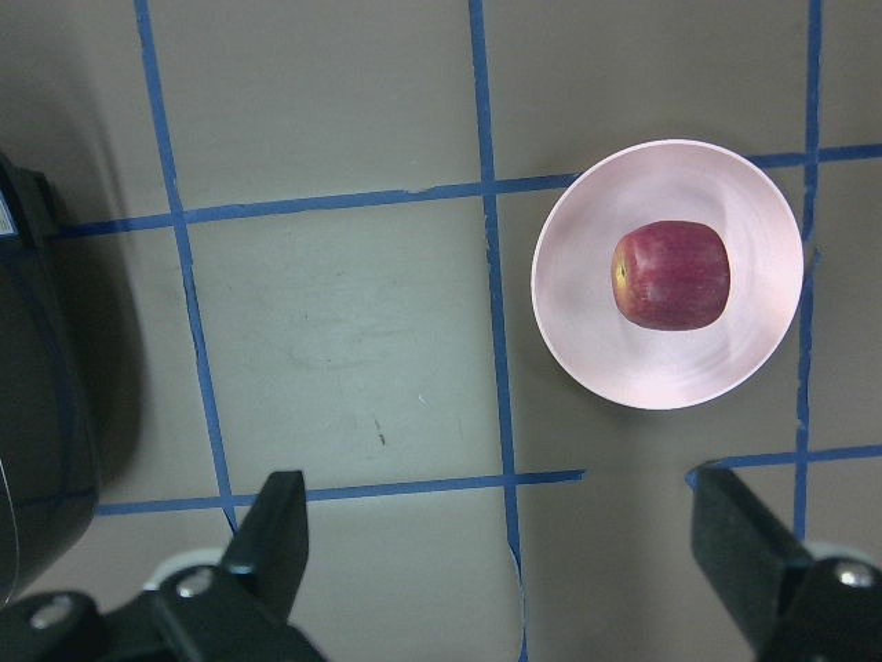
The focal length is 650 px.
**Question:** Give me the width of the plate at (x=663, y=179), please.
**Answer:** 19.4 centimeters.

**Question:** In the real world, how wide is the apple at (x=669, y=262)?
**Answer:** 7.5 centimeters.

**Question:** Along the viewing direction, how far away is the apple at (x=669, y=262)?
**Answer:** 41.5 centimeters.

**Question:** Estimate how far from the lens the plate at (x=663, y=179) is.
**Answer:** 46.9 centimeters.

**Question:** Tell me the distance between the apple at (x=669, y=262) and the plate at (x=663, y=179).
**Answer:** 8.7 centimeters.

